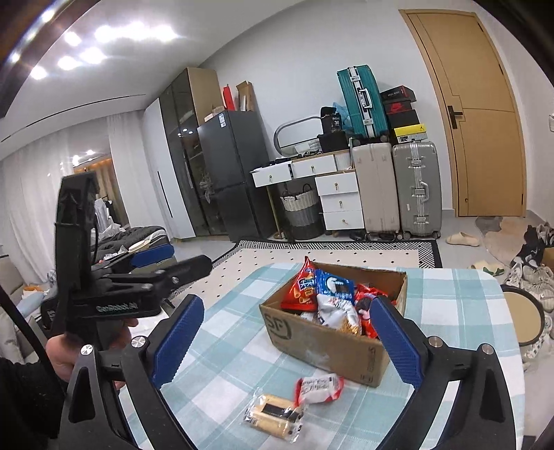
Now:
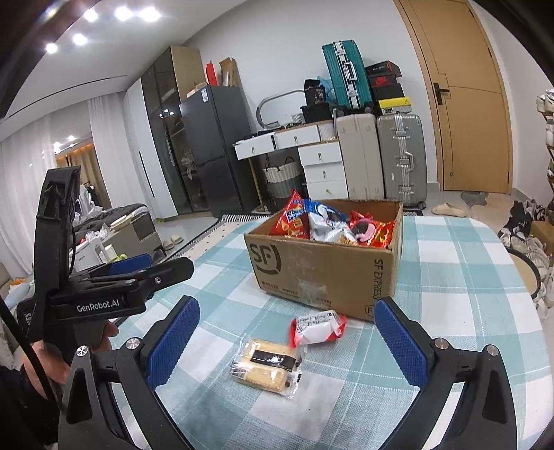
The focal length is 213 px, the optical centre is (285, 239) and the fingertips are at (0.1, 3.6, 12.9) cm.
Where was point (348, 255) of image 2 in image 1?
[347, 341]
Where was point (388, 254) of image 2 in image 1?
[380, 344]
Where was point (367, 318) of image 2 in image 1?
[362, 381]
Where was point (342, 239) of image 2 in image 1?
[345, 323]
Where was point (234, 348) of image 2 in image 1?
[248, 397]
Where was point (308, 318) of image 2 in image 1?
[312, 381]
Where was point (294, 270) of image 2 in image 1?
[302, 340]
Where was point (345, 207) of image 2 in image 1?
[354, 273]
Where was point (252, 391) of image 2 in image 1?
[262, 435]
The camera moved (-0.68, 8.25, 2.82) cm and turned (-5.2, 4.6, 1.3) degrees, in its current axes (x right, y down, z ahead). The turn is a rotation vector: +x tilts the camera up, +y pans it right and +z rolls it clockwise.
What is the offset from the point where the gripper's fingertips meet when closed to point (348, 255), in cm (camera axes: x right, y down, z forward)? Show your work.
Same point in image 1: (347, 341)
Lens distortion: too large to triangulate
Estimated depth ≈ 21.0 cm
Right of the camera ≈ 6.4 cm
Down from the camera ≈ 1.6 cm
Offset = (right, down, depth) − fingertips = (6.4, 1.6, 21.0) − (0.1, 3.6, 12.9) = (6.3, -2.0, 8.1) cm
Between the fingers? no
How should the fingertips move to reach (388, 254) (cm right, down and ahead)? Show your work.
Same point in image 1: (380, 344)
Lens distortion: too large to triangulate
Estimated depth ≈ 18.6 cm
Right of the camera ≈ 9.8 cm
Down from the camera ≈ 1.5 cm
Offset = (right, down, depth) − fingertips = (9.8, 1.5, 18.6) − (0.1, 3.6, 12.9) = (9.7, -2.1, 5.7) cm
Between the fingers? no
